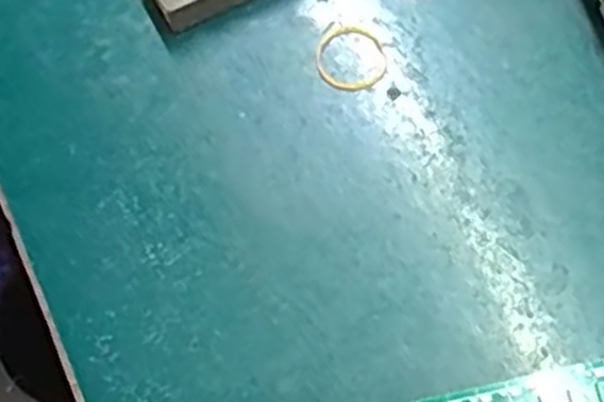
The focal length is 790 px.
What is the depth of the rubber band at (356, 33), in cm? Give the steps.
Edge pixels: (315, 58), (386, 58)
Physical size ≈ 3.1 cm
Size in the image = 386 − 315 = 71 px
Depth = focal length × physical size ÷ size in the image = 790 × 3.1 ÷ 71 = 34.5 cm
